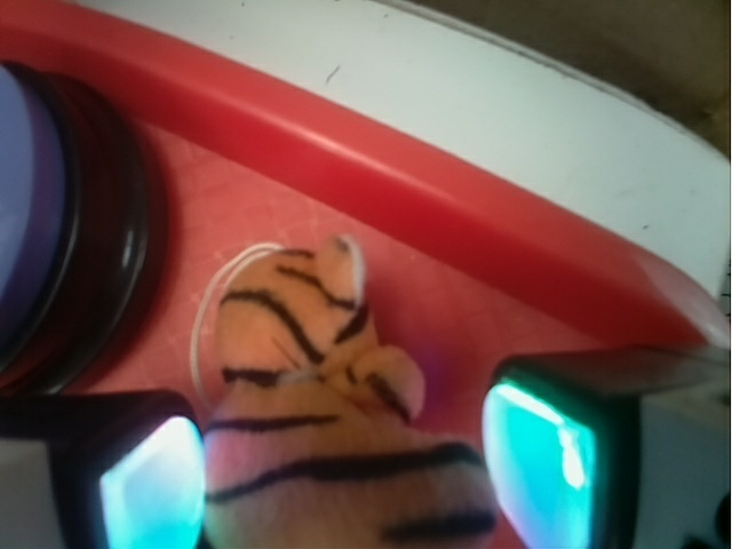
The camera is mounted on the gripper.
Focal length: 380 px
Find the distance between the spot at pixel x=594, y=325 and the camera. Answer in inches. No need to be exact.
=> 3 in
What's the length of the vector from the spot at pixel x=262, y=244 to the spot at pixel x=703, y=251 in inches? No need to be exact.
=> 4 in
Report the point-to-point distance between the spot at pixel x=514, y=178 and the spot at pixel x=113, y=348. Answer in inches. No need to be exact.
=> 4 in
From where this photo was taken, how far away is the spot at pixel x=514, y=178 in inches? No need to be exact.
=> 4 in
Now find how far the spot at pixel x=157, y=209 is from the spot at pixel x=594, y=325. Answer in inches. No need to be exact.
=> 4 in
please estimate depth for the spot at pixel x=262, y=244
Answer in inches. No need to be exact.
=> 4 in
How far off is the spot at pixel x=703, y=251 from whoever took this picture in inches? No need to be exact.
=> 3 in
